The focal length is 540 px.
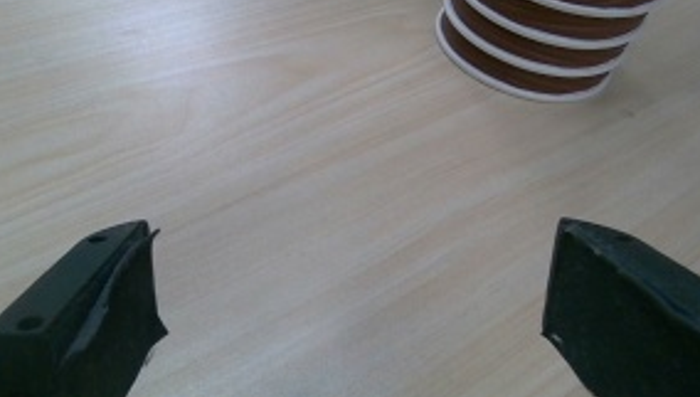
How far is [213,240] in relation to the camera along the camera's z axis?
0.584 feet

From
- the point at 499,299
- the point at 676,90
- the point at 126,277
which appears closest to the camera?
the point at 126,277

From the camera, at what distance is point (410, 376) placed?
160 millimetres

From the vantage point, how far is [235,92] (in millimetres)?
227

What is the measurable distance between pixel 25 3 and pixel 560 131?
0.832ft

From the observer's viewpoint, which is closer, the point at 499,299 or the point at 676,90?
the point at 499,299

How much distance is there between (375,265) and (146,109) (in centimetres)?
11.2

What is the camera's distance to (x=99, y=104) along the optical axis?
0.686ft

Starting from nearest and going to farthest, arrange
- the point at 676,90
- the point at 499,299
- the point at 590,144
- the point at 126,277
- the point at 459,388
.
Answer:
the point at 126,277
the point at 459,388
the point at 499,299
the point at 590,144
the point at 676,90

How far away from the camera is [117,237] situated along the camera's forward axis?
8.4cm

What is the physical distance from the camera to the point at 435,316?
0.175 meters

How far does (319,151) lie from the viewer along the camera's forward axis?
213mm

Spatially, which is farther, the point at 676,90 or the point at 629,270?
the point at 676,90

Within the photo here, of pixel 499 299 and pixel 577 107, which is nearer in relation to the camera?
pixel 499 299

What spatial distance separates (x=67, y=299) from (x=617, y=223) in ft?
0.669

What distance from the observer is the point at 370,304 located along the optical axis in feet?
0.568

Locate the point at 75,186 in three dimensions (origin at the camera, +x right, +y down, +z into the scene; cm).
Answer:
(-9.8, -0.4, 18.2)

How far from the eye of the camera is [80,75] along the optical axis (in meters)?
0.218

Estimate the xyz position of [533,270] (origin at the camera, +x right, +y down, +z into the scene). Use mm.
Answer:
(64, 25, 193)

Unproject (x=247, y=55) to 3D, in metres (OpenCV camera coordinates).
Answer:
(-0.047, -0.065, 0.244)

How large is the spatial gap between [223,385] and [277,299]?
0.105ft

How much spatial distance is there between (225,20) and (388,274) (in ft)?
0.508
